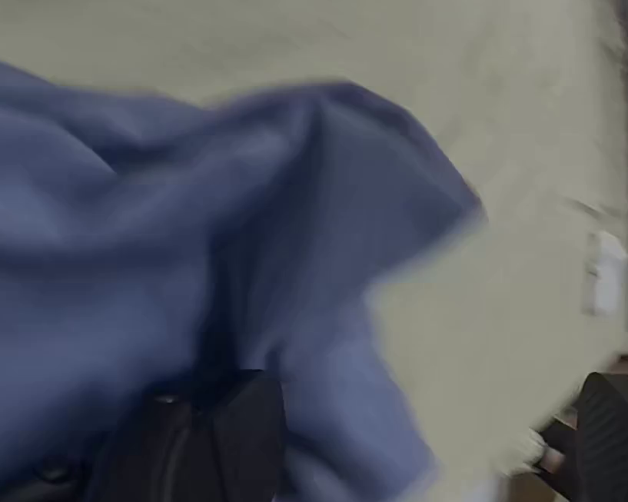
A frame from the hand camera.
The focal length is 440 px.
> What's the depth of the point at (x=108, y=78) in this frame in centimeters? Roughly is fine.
Its depth is about 14 centimeters.
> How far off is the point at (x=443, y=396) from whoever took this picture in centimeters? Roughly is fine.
28 centimeters or so.
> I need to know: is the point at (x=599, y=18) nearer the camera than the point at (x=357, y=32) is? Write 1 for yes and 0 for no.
0
